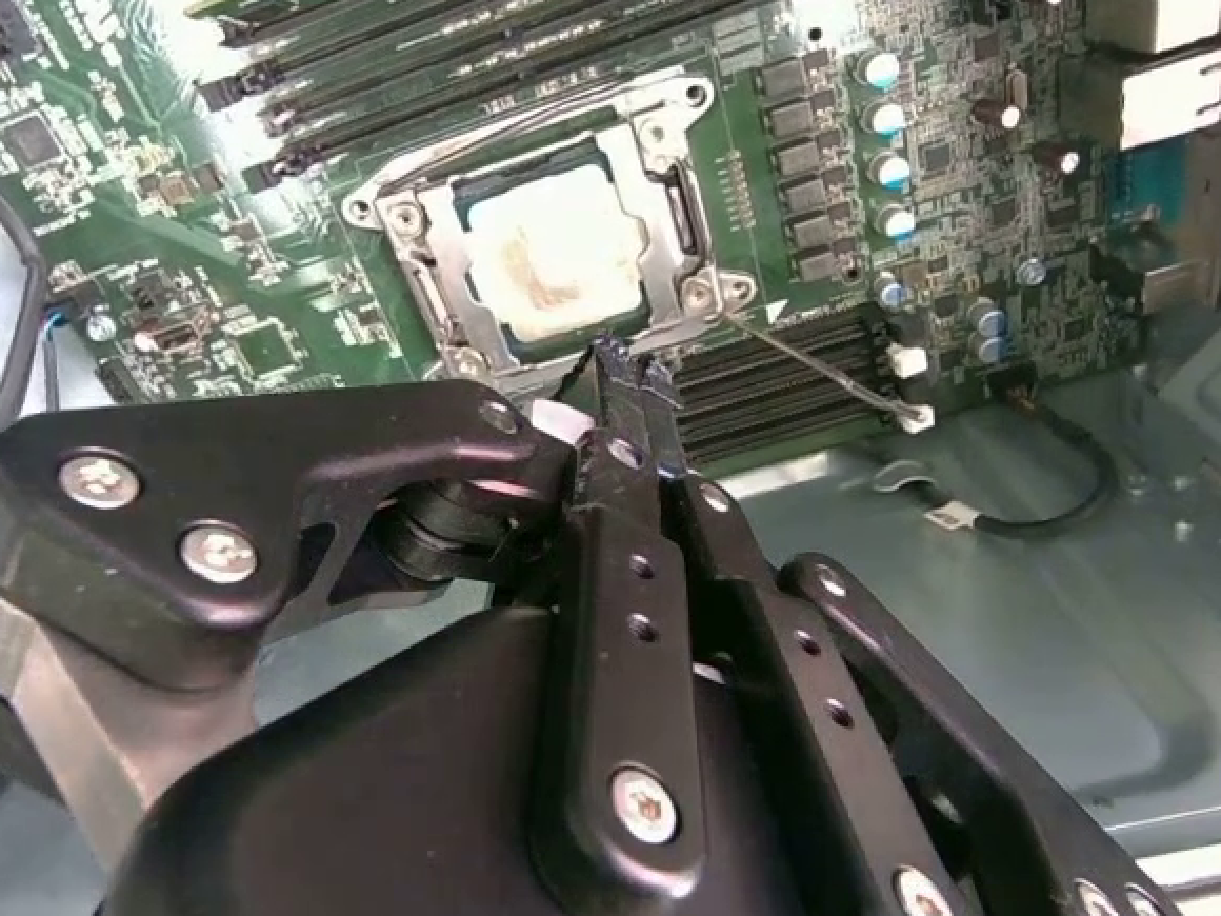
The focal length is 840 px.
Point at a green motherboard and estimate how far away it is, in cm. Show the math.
Pixel: (274, 150)
Opposite edges: (15, 201), (1108, 201)
Span in pixels = 1108 - 15 = 1093 px
Physical span ≈ 30.0 cm
Depth = focal length × physical span / span in pixels = 840 × 30.0 / 1093 = 23.1 cm
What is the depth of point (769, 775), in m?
0.079
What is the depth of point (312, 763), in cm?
6.1
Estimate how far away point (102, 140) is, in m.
0.217
